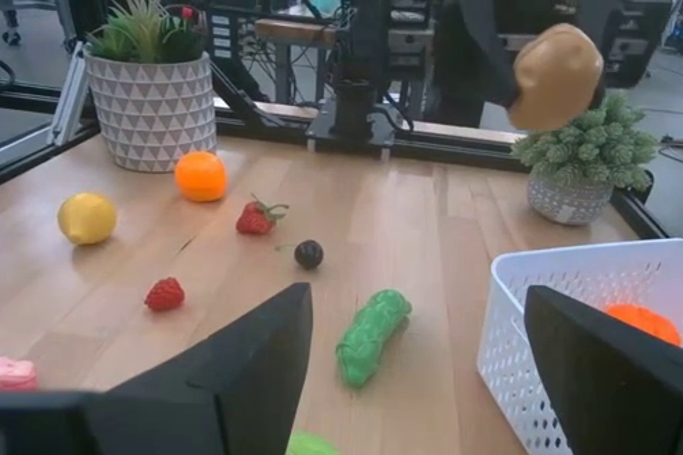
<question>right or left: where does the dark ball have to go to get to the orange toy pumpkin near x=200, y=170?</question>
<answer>Left.</answer>
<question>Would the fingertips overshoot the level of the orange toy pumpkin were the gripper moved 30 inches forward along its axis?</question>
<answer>Yes.</answer>
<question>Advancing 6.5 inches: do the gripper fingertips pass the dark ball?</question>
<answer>No.</answer>
